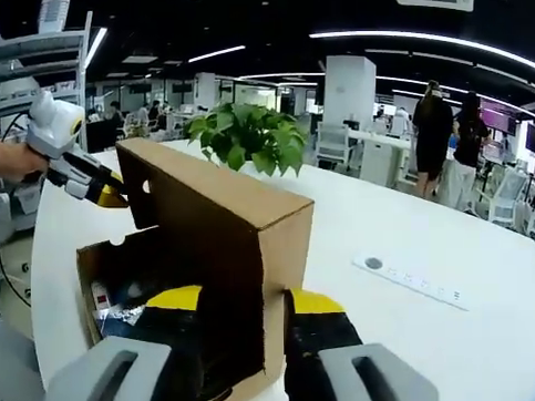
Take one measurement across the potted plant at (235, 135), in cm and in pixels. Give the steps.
Real size: about 35.8 cm
Opposite edges: (186, 128), (303, 146)
Size in pixels = sqrt((303 - 186)^2 + (146 - 128)^2) = 118 px
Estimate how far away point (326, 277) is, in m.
0.393
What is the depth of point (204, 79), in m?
5.730
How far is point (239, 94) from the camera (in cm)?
588.8
